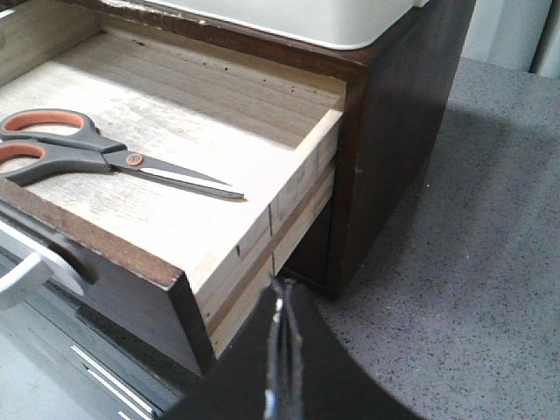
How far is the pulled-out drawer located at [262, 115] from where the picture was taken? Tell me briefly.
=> The camera is 0.326 m from the pulled-out drawer located at [262, 115].
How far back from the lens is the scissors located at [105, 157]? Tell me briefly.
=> 0.288 m, roughly.
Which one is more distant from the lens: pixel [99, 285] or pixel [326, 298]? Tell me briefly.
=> pixel [326, 298]
